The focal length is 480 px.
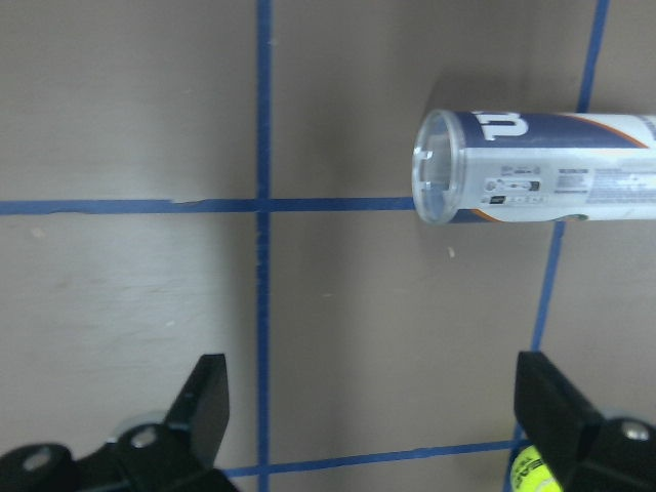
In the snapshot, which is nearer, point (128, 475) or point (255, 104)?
point (128, 475)

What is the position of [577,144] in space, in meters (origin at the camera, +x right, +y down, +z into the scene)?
(0.150, -0.062, 0.297)

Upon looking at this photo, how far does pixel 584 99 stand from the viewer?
0.36 meters

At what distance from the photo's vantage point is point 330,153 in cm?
34.1

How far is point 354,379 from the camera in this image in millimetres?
406

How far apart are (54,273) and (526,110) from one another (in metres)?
0.36

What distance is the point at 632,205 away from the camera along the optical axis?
319 mm

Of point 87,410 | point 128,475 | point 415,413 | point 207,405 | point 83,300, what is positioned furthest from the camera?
point 415,413

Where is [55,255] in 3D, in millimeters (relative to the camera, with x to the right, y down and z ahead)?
(-196, 8, 335)

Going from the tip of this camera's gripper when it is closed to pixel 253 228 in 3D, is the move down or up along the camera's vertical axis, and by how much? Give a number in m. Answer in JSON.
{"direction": "up", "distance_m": 0.051}

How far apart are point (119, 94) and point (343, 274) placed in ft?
0.65

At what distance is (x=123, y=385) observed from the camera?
37.5cm

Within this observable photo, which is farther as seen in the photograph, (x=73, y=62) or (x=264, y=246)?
(x=264, y=246)

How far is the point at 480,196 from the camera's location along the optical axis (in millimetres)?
300

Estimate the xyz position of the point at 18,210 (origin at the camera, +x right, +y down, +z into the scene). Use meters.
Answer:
(-0.214, -0.023, 0.322)

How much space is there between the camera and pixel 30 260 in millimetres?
334

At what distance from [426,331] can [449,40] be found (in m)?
0.23

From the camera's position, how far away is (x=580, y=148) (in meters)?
0.30

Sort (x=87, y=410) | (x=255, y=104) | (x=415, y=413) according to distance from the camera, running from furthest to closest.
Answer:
(x=415, y=413) > (x=87, y=410) > (x=255, y=104)

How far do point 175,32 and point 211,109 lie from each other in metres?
0.05

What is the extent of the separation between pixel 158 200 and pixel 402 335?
0.22 metres

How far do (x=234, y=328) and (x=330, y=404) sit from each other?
4.32 inches

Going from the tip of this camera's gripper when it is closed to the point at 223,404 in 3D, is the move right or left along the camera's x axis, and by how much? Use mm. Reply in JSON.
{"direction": "left", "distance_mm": 44}

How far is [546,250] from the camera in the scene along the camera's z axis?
39.4 cm

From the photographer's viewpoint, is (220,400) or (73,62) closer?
(220,400)

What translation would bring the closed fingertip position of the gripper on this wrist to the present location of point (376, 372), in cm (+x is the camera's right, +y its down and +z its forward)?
(2.3, 7.0, 24.8)

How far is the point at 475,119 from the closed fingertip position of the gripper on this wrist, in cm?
19.3
